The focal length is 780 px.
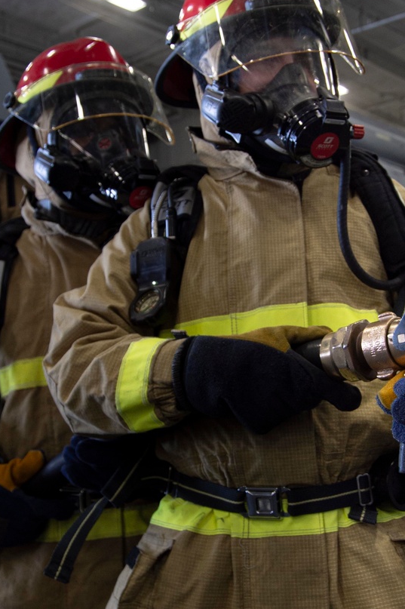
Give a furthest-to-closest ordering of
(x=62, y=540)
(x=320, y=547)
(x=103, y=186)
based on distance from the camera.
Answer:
(x=103, y=186) > (x=62, y=540) > (x=320, y=547)

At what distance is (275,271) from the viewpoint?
1370 mm

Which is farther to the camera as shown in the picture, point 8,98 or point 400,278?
point 8,98

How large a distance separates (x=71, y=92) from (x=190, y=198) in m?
0.98

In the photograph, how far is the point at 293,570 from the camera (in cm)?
123

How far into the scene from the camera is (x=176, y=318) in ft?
4.88

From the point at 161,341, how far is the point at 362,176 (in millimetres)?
508

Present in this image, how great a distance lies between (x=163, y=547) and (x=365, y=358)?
1.59ft

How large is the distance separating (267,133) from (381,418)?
1.79 feet

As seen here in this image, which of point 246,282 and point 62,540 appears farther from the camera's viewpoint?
point 62,540

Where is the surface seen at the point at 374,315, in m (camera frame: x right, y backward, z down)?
(0.32, -1.42, 0.02)

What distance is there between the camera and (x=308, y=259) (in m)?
1.38

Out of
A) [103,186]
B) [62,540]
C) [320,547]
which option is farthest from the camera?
[103,186]

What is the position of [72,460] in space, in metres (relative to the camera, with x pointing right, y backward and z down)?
(-0.26, -1.58, 0.31)

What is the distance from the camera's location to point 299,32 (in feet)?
5.12

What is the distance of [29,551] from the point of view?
1.91 m

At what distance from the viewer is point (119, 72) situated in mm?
2402

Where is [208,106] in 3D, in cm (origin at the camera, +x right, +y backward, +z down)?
(1, -150, -38)

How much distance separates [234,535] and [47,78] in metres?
1.56

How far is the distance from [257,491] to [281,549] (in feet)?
0.32

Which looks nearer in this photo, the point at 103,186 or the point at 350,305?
the point at 350,305

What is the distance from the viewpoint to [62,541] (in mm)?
1735

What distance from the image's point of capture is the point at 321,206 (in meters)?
1.44
